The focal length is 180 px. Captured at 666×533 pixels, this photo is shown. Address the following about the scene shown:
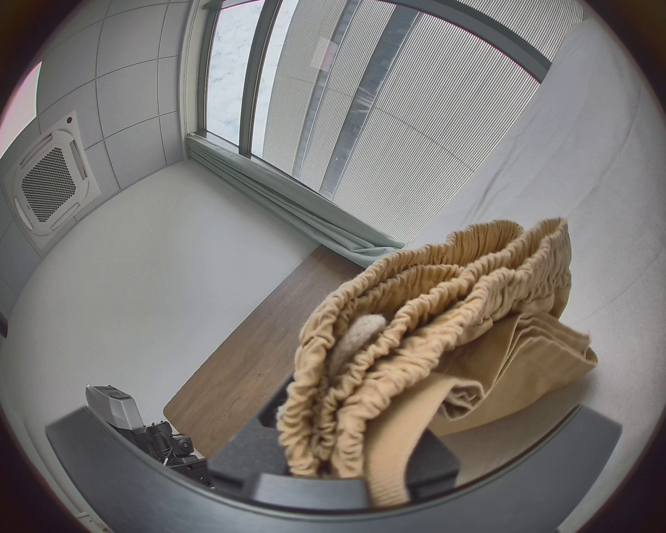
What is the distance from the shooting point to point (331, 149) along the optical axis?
101.9 centimetres

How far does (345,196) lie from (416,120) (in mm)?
625

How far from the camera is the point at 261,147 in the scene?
131.2 centimetres

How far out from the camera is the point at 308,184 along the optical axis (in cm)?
125.8

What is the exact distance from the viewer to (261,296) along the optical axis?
1.034 m

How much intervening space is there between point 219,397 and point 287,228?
120.3 centimetres

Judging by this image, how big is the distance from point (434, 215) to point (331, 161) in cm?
72.1

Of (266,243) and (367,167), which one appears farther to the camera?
(266,243)

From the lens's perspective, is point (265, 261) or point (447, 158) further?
point (265, 261)

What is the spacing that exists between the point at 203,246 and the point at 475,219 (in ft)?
4.859

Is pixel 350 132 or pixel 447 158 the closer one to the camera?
pixel 447 158

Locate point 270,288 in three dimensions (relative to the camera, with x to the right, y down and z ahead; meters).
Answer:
(-0.384, 0.132, 1.083)

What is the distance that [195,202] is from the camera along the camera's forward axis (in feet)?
4.263

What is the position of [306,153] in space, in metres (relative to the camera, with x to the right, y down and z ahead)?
(-0.179, -0.795, 1.127)

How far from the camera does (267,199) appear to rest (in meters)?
1.329

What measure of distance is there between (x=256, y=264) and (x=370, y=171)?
932 mm

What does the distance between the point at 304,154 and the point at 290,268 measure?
0.812 meters

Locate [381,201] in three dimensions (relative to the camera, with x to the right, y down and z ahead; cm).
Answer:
(30.0, -40.0, 104.5)

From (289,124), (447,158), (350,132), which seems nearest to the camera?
(447,158)

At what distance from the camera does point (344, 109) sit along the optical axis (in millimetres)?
832

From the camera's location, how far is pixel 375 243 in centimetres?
114.6

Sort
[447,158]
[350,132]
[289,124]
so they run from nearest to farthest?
[447,158] < [350,132] < [289,124]

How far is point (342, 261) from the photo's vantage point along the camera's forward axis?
1327 millimetres
